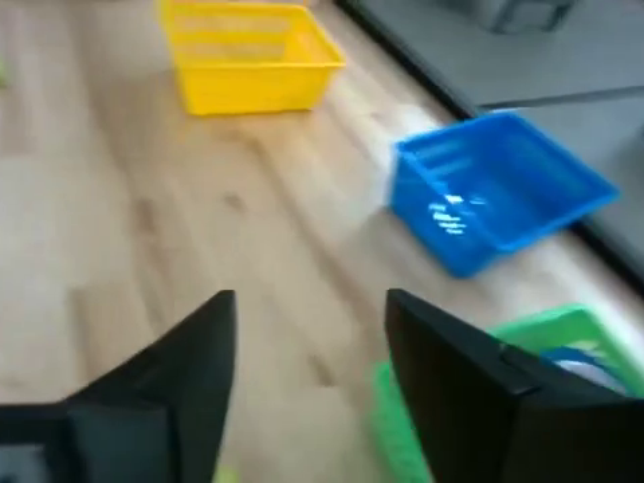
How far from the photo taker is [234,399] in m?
0.238

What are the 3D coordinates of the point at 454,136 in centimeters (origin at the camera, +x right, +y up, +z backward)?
(10.8, 8.7, -37.3)

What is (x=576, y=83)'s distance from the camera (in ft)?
9.114

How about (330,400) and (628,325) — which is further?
(628,325)

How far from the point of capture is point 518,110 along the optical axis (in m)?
2.404

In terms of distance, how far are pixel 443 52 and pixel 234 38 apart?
2.488 meters

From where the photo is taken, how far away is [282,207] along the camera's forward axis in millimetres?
340

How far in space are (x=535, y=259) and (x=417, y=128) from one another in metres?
0.175

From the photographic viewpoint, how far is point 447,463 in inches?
3.19

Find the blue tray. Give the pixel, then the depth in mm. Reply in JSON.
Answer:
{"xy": [497, 175], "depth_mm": 429}

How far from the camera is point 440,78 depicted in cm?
51.2

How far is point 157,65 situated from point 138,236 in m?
0.220

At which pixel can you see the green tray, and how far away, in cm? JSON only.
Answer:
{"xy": [550, 341], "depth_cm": 27.2}

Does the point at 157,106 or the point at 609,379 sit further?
the point at 157,106

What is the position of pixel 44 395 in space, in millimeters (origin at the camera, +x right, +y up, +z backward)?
(-143, -79, -211)

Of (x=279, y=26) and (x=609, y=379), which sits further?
(x=279, y=26)

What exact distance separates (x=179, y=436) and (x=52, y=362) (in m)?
0.209

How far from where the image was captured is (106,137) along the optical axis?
339 millimetres

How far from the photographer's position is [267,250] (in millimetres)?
310
